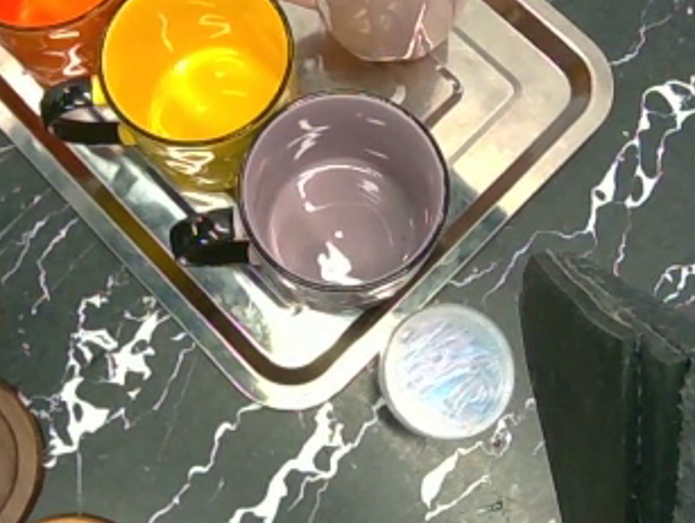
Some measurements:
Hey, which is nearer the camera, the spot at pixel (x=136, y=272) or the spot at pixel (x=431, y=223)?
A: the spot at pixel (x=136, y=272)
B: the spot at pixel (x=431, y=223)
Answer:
B: the spot at pixel (x=431, y=223)
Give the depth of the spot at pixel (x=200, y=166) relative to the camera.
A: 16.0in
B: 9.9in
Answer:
A: 16.0in
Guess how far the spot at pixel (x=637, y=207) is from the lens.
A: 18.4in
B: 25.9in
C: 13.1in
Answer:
A: 18.4in
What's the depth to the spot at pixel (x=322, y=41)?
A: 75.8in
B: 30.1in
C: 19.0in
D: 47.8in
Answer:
C: 19.0in
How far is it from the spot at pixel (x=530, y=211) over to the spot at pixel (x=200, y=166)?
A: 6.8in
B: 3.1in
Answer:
A: 6.8in
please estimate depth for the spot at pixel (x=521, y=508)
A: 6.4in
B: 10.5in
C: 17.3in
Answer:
C: 17.3in
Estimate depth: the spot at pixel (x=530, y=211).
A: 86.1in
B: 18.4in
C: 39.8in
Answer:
B: 18.4in
